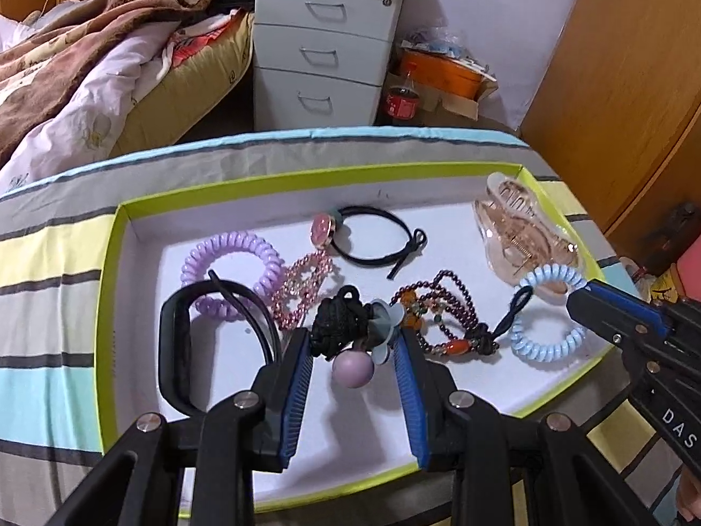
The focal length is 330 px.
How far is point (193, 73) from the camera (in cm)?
62.6
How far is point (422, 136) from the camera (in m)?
0.282
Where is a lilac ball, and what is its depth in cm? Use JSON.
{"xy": [352, 365], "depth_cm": 11.1}
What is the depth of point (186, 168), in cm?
21.3
